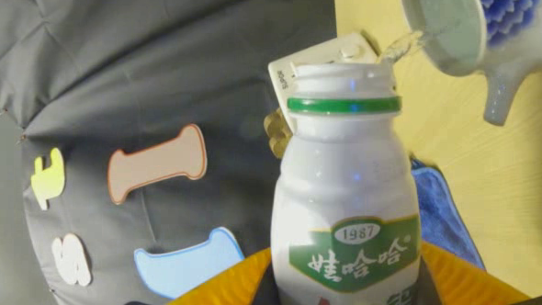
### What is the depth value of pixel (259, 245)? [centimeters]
The depth is 60.7cm.

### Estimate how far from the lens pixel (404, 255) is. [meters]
It's 0.097m away.

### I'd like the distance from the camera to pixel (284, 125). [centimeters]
About 53.2cm.

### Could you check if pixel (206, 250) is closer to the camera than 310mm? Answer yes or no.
no

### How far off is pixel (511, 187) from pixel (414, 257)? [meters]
About 0.232m apart.

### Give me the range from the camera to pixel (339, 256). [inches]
Depth: 3.7in.

